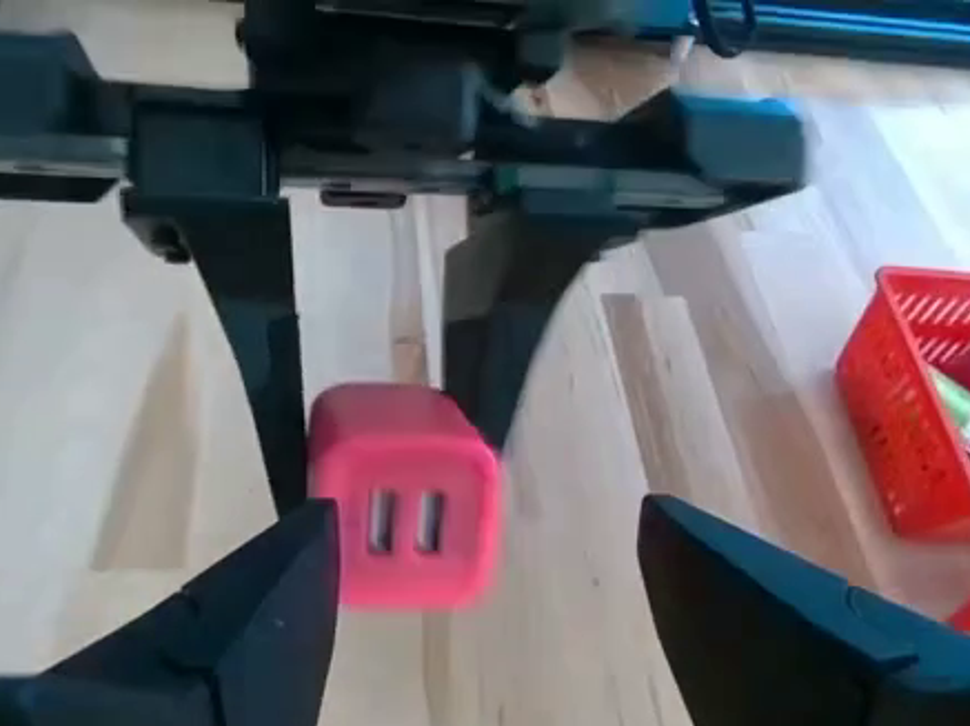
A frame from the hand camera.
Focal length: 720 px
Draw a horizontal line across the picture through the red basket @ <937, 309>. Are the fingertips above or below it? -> below
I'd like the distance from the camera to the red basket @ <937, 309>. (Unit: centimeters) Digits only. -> 32.0
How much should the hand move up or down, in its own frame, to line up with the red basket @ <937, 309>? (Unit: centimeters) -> 2.0 down
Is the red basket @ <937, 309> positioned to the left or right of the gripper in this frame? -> right
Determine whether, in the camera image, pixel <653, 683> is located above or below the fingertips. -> below
